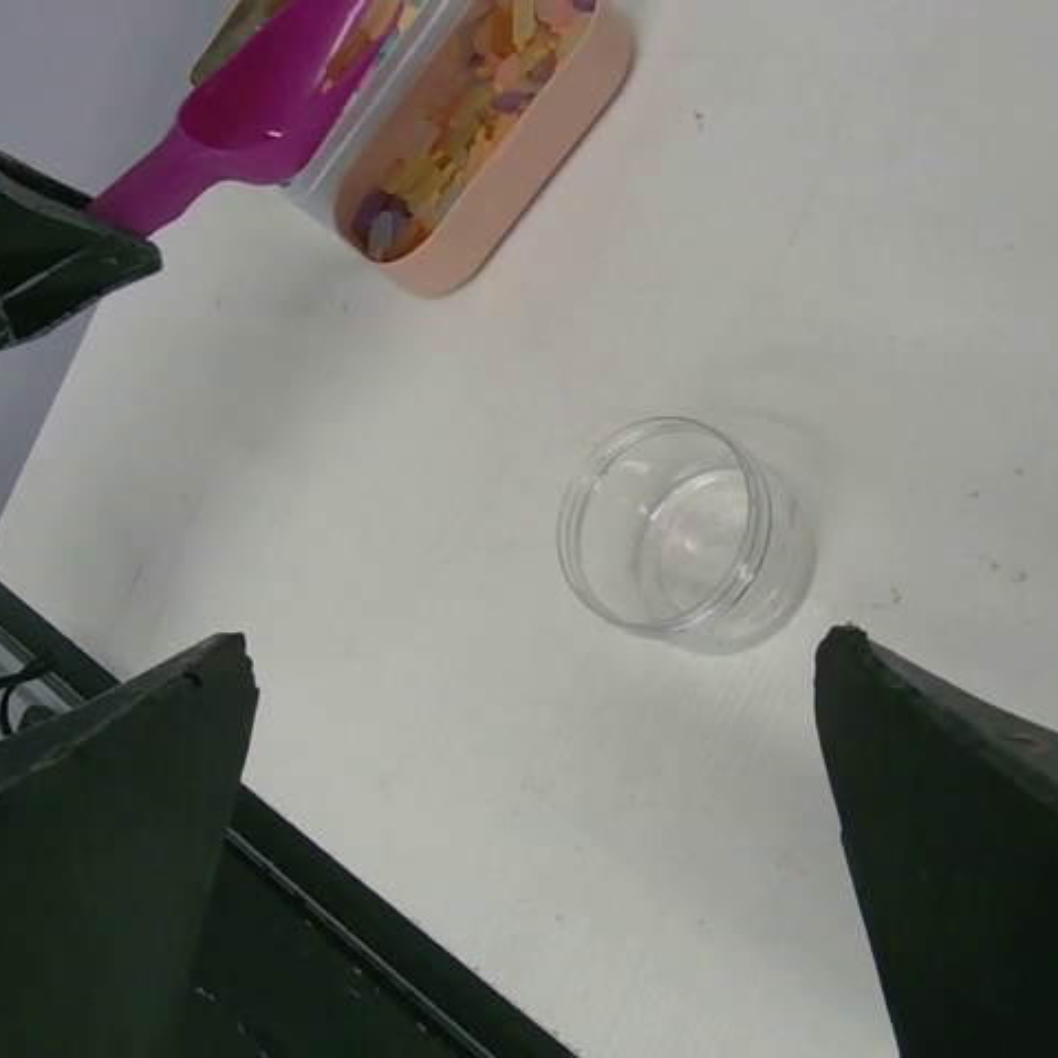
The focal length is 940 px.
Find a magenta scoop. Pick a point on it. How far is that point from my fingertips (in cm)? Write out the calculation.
Where the fingertips would meet: at (519, 640), depth ≈ 14.9 cm
Magenta scoop: at (254, 120), depth ≈ 44.0 cm
Ahead = object depth − fingertip depth = 44.0 − 14.9 = 29.1 cm
Right of the fingertips ≈ -12.6 cm
Down from the fingertips ≈ -20.9 cm
Straight-line distance = √(ahead² + right² + down²) = √(29.1² + (-12.6)² + (-20.9)²) = 38.0 cm
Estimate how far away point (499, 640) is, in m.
0.443
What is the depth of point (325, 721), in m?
0.489
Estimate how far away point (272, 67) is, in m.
0.442
